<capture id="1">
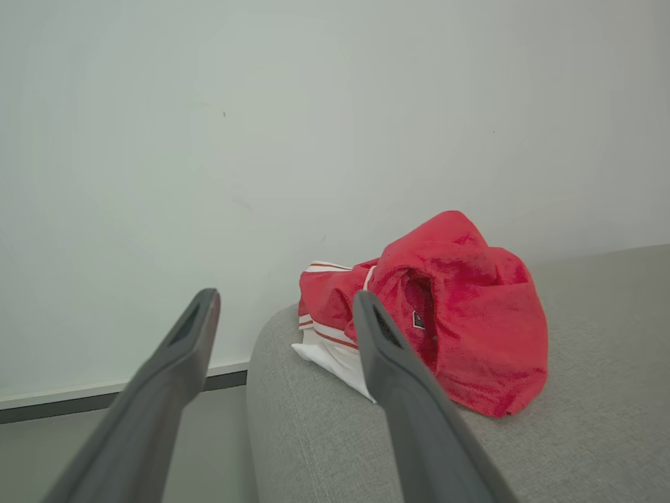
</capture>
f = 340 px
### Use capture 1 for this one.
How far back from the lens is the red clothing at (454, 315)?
29 centimetres

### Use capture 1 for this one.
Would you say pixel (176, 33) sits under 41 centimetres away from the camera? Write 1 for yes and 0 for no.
0

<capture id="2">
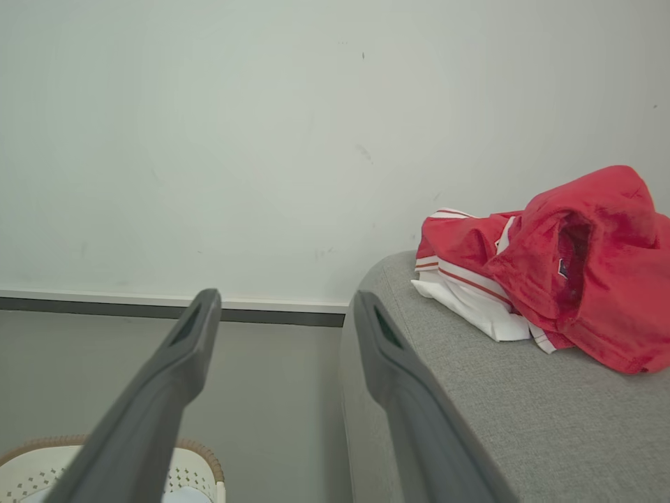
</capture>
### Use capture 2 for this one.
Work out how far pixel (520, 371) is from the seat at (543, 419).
5 centimetres

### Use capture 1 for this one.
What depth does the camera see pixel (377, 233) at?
77 centimetres

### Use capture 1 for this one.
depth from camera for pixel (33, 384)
62 centimetres

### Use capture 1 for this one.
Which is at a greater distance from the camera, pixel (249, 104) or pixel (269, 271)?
pixel (269, 271)

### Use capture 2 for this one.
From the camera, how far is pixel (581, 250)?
30 centimetres

